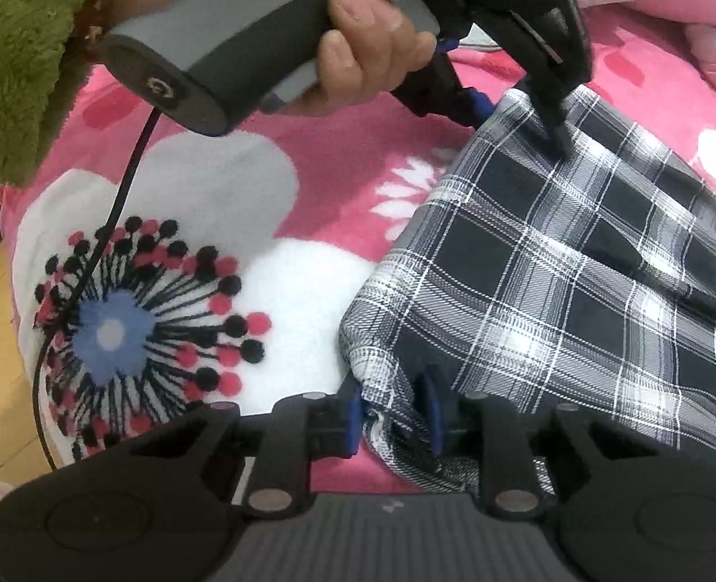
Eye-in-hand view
Query: Estimate how far from the lens point (512, 346) is.
Result: About 7.3 inches.
Query: Say which is more distant from the camera: point (466, 265) or point (331, 480).
Result: The farther one is point (466, 265).
Query: How much is the distance from point (512, 346) to point (246, 201)?
Result: ~6.2 inches
Query: distance point (573, 334) and point (466, 265)
Result: I'd say 2.6 inches.
